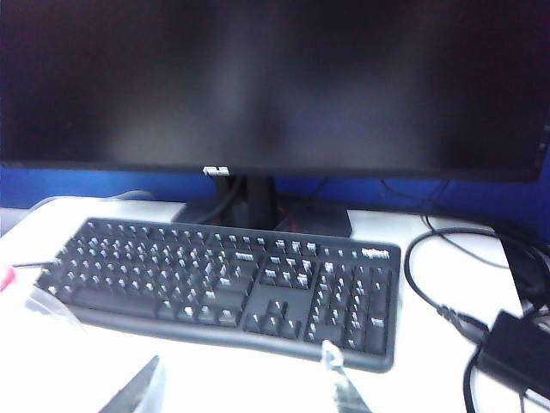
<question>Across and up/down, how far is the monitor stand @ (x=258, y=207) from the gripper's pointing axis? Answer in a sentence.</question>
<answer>You'd move 2.6 cm to the left and 17.9 cm down.</answer>
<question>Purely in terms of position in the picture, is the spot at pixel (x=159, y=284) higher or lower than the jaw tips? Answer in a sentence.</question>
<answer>In the picture, the spot at pixel (x=159, y=284) appears higher than the jaw tips.</answer>
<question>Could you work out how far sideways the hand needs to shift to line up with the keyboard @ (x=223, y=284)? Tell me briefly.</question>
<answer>5.9 cm to the left, more or less.</answer>
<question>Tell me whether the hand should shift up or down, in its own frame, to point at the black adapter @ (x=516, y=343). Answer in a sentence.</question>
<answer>Move the gripper down.</answer>
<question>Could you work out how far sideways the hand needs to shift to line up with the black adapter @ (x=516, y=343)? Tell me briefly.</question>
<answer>20.9 cm to the right, more or less.</answer>
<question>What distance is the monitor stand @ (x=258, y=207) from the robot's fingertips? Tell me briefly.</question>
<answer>Roughly 39.9 cm.</answer>
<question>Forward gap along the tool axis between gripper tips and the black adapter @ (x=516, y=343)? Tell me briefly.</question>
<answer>Around 16.8 cm forward.</answer>
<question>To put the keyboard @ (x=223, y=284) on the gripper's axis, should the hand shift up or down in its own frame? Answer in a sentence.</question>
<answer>In the gripper's frame, pointing straight at the keyboard @ (x=223, y=284) requires the gripper to move down.</answer>
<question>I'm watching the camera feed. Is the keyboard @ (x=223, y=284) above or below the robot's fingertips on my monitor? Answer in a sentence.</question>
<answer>In the image, the keyboard @ (x=223, y=284) is above the robot's fingertips.</answer>
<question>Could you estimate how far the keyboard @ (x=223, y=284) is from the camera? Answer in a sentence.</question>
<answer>The keyboard @ (x=223, y=284) sits about 43.8 cm away.</answer>
